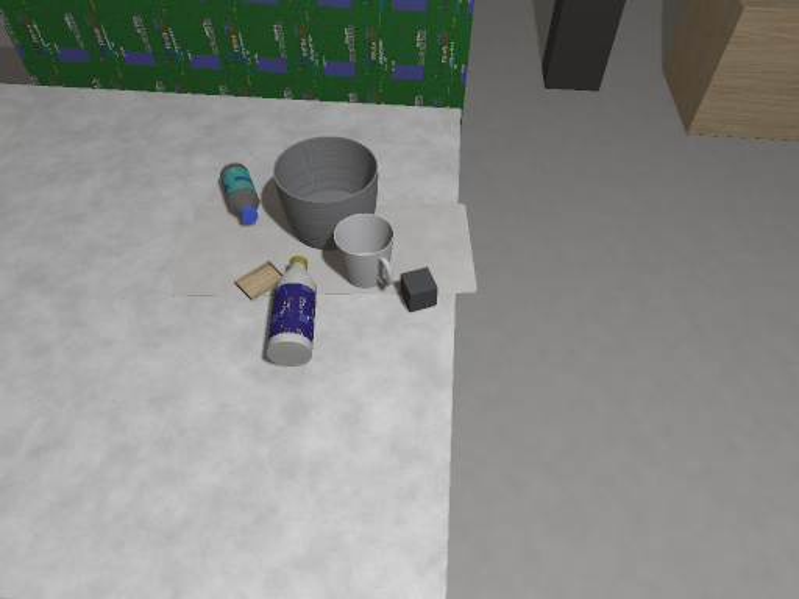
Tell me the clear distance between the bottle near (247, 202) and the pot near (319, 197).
48 millimeters
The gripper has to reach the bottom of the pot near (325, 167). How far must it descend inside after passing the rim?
115 millimeters
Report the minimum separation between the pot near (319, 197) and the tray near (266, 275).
69 millimeters
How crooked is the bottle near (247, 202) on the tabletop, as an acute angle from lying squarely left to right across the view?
68 deg
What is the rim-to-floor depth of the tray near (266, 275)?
8 millimeters
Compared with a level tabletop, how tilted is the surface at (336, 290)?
1 deg
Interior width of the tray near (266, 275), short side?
45 millimeters
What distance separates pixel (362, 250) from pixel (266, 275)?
171 millimeters
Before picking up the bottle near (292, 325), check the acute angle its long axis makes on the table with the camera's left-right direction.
88 deg
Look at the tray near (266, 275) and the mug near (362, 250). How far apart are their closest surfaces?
96 millimeters
